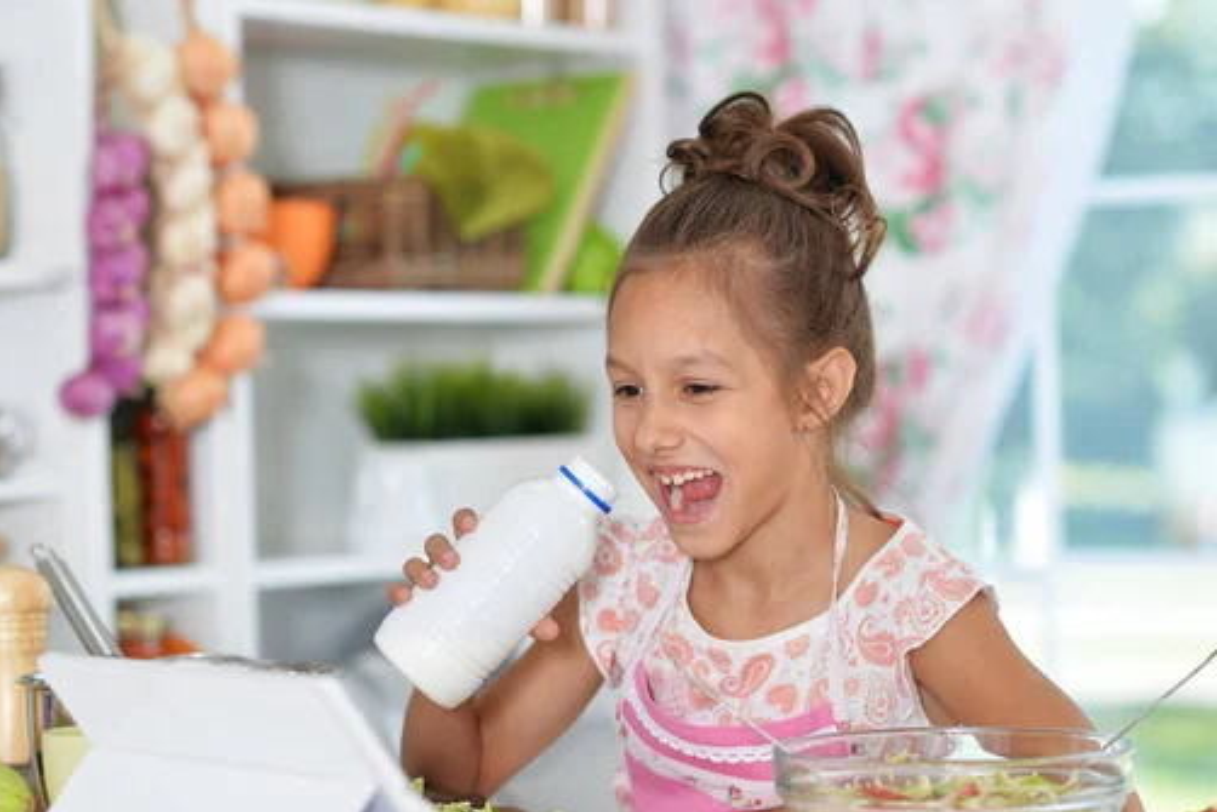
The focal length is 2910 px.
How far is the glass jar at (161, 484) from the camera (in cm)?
374.3
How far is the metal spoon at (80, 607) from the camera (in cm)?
225.5
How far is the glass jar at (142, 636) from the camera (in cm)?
369.6
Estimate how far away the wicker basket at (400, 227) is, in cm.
393.7
